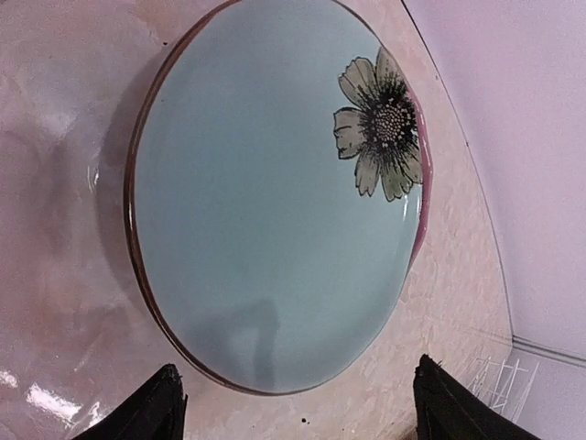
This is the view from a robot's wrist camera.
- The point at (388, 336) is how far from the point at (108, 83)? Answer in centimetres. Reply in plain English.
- The distance from the point at (108, 83) to the point at (388, 336) is 28.1 centimetres.
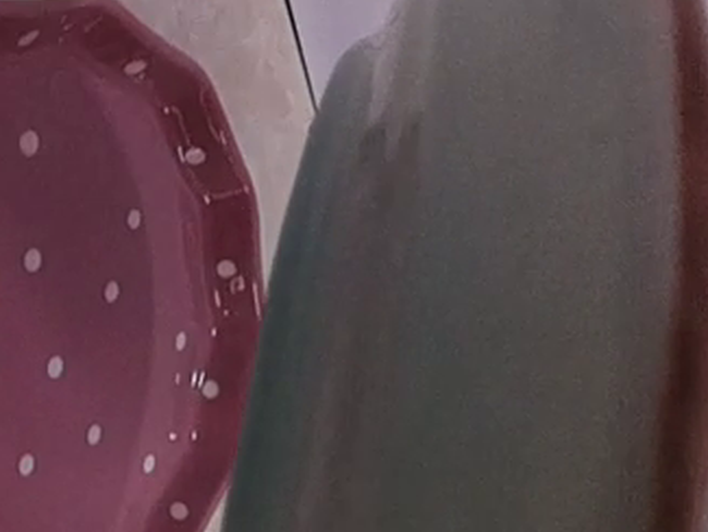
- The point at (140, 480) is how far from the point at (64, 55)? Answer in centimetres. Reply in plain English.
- The distance from the point at (64, 55) to the point at (140, 480) is 13.9 centimetres.
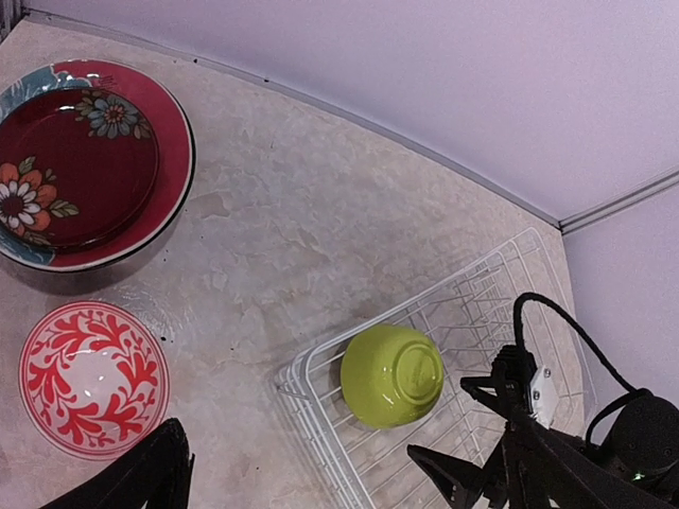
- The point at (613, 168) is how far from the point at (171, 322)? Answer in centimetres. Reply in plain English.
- The distance from the point at (171, 322) to the point at (613, 168) is 82.2 centimetres.
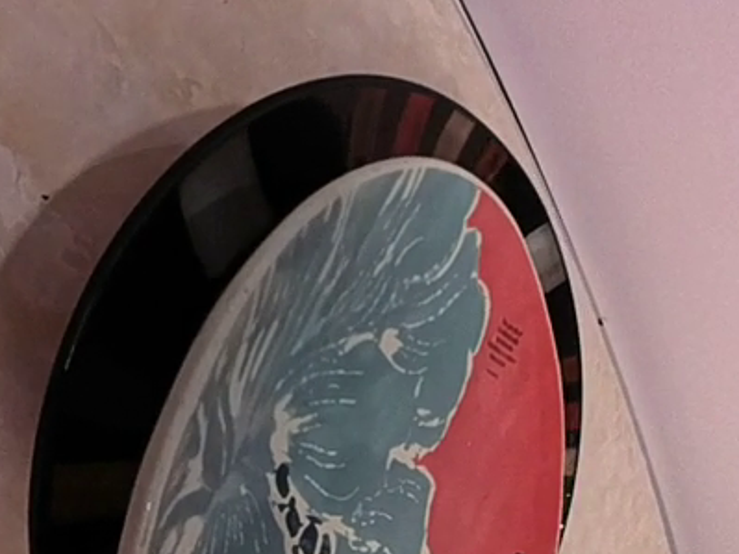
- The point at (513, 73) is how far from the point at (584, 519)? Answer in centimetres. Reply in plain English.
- The distance from the point at (584, 519) to the point at (513, 73) is 27.0 centimetres.
